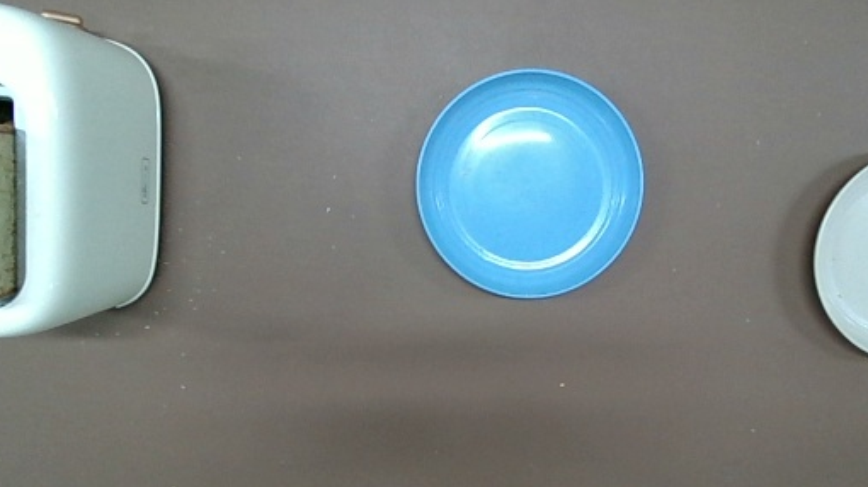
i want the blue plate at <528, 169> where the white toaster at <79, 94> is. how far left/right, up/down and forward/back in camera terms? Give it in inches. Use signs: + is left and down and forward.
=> [12.7, -1.2, -5.6]
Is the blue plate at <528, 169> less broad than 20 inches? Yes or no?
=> Yes.
